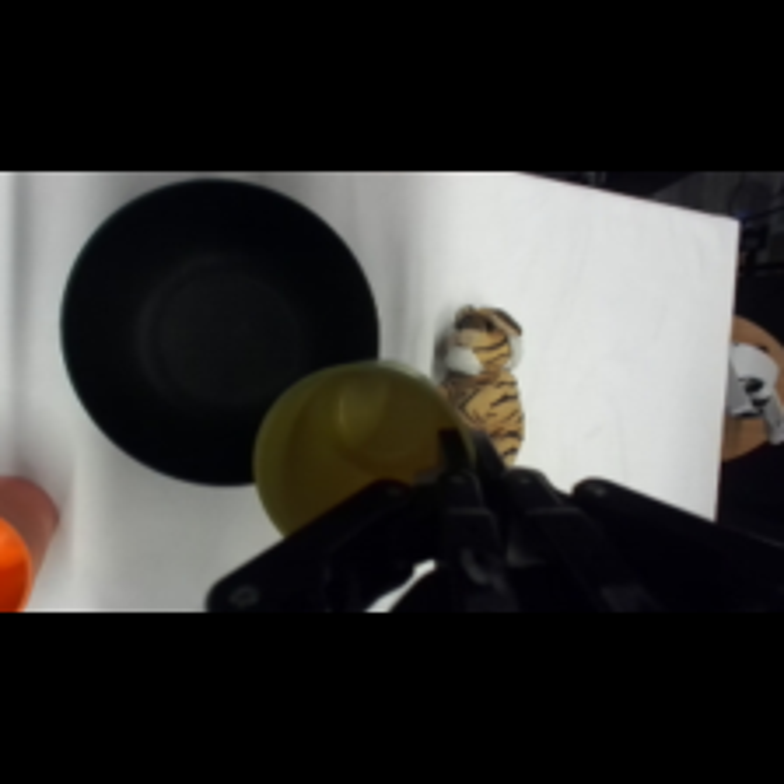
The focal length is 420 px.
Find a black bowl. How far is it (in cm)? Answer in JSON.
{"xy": [215, 323], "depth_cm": 29.7}
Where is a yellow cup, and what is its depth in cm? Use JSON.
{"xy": [348, 442], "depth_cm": 21.2}
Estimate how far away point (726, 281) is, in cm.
52.1
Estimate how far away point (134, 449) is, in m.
0.232
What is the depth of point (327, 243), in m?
0.274
